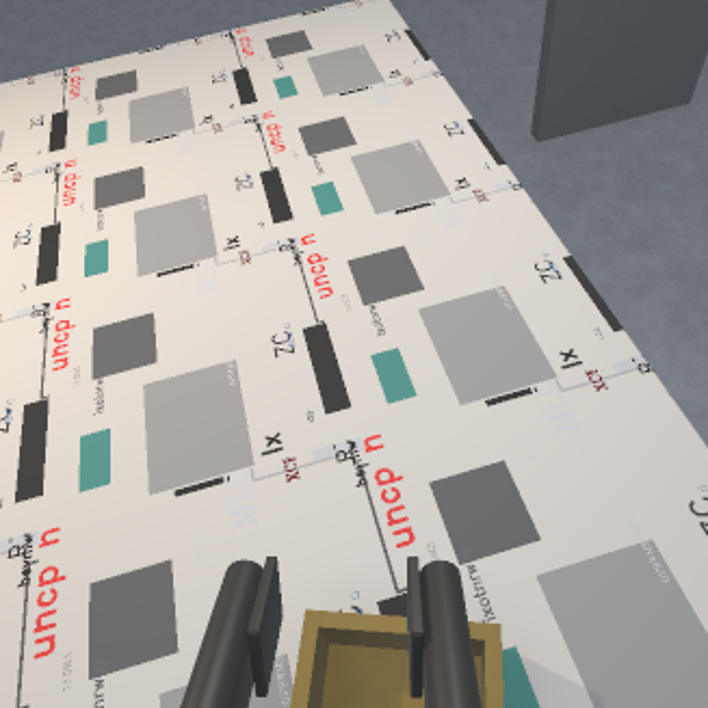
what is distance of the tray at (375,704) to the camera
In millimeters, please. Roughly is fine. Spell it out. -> three hundred four millimetres
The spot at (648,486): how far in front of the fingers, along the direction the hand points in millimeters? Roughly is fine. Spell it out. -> one hundred ninety-nine millimetres
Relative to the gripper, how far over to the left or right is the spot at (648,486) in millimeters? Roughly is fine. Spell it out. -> one hundred sixty-seven millimetres right
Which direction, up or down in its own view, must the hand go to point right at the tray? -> down
